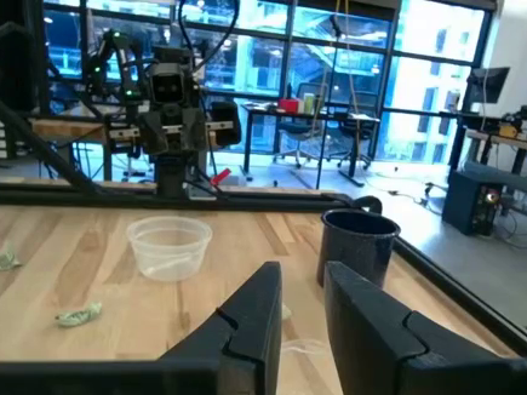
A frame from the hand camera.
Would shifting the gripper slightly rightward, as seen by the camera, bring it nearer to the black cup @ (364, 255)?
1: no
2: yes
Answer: 2: yes
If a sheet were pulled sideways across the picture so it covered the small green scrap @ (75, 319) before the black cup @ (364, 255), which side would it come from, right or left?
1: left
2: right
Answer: 1: left
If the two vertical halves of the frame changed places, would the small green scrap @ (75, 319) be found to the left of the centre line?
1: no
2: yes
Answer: 1: no
